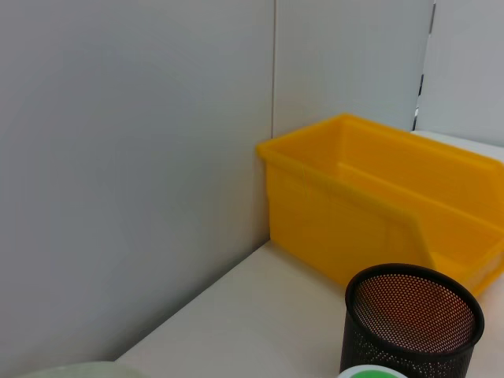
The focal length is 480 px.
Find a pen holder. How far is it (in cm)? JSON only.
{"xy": [413, 323], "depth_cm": 35.2}
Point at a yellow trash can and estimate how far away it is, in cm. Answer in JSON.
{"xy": [379, 213], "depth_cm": 39.4}
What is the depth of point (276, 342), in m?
0.414
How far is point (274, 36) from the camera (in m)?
0.453
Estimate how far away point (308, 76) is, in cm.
52.1
